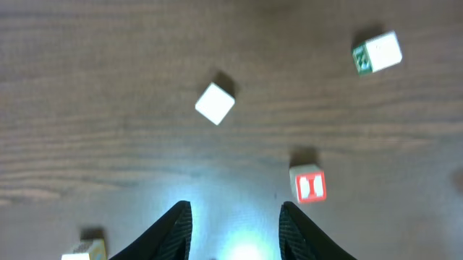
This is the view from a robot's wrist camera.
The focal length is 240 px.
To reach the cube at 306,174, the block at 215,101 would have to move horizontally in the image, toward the right.
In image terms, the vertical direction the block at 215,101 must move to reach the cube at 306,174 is down.
